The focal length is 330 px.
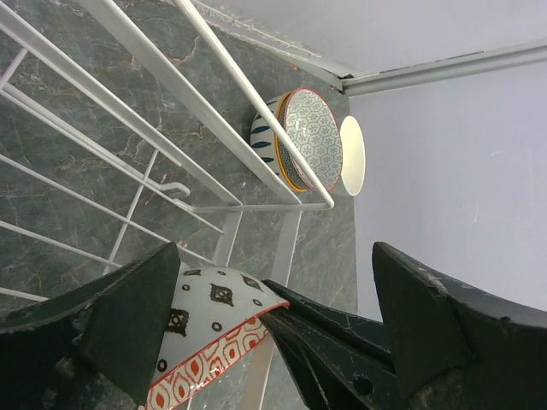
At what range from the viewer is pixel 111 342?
0.089 metres

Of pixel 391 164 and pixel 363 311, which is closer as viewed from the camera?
pixel 391 164

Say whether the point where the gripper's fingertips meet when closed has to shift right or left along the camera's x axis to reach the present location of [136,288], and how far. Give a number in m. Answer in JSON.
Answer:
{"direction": "left", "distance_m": 0.042}

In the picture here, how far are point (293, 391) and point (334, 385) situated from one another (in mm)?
330

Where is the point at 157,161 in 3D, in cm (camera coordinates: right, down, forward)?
(-10.0, -3.6, 27.4)

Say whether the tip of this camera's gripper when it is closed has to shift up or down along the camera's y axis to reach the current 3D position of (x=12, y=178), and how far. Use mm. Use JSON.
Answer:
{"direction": "up", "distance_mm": 34}

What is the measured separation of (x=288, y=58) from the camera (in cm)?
46.6

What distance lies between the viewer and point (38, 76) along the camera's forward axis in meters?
0.199

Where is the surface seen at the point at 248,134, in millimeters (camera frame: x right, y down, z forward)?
(-35, -80, 381)

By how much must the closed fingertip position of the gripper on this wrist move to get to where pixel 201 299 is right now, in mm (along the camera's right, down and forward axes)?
(-31, 22, -6)

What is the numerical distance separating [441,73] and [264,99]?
1.299 feet

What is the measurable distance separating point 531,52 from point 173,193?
616mm

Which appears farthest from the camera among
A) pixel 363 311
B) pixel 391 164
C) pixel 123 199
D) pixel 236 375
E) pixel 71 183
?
pixel 363 311

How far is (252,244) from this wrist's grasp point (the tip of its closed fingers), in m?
0.240

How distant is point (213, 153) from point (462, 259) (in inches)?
21.11

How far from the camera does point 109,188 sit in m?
0.238

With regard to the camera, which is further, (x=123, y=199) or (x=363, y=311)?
(x=363, y=311)

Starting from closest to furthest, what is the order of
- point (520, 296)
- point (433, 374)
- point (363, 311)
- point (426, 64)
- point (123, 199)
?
point (433, 374) < point (123, 199) < point (520, 296) < point (426, 64) < point (363, 311)

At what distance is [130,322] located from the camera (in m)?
0.100

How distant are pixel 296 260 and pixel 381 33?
0.327 meters

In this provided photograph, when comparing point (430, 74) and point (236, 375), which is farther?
point (430, 74)

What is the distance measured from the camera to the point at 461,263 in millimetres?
634

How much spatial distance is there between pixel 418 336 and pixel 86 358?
0.292ft

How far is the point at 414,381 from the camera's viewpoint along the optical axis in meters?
0.102

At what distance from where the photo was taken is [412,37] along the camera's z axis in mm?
462

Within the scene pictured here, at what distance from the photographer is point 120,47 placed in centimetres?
24.5

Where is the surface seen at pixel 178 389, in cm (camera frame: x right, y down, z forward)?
(-4.3, 7.9, 14.2)
